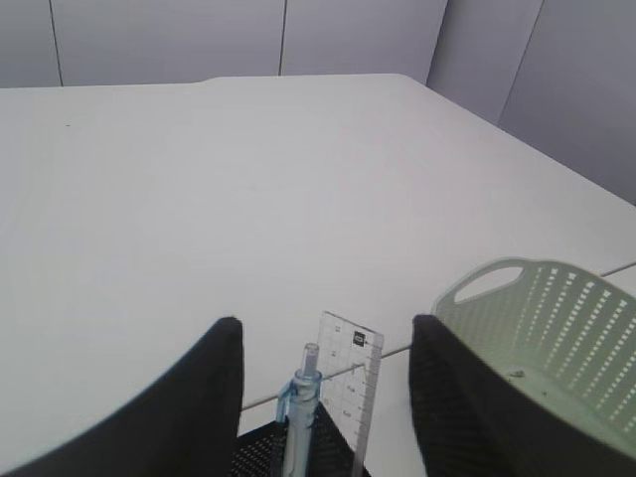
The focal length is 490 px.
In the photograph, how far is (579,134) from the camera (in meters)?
0.787

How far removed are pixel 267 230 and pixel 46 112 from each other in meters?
0.351

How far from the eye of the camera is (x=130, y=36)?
73.0 centimetres

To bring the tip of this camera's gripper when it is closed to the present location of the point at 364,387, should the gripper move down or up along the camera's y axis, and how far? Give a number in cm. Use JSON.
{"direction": "down", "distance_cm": 2.9}

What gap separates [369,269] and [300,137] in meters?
0.280

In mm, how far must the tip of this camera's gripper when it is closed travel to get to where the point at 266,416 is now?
216

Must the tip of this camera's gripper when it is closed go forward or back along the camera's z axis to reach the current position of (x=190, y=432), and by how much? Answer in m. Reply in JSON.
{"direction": "back", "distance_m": 0.044}

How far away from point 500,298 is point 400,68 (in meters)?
0.751

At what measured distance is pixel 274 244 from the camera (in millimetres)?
465

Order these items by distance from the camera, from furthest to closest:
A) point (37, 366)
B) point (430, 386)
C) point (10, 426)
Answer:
point (37, 366) > point (10, 426) > point (430, 386)

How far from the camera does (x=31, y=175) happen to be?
499 millimetres

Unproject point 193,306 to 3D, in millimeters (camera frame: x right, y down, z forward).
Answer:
(-99, 66, 381)

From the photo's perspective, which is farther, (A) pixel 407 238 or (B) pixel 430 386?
(A) pixel 407 238

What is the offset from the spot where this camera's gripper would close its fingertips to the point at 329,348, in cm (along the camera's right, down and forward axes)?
(0.1, 1.8, 7.0)

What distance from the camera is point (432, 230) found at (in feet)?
1.739

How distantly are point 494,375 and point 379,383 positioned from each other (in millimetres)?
272

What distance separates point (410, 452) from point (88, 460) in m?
0.281

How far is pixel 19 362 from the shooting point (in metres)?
0.316

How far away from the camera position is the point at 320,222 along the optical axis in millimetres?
509

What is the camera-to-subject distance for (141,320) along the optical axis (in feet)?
1.187

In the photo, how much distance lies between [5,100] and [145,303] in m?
0.426

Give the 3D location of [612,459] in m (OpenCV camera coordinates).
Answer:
(0.038, 0.031, 0.064)

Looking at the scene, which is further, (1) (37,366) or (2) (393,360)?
(2) (393,360)

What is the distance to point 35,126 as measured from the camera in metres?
0.584

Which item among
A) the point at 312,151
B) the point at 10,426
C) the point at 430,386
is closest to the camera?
the point at 430,386

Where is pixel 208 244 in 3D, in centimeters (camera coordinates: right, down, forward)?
(-10.3, 2.1, 44.9)

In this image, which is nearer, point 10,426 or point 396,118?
point 10,426
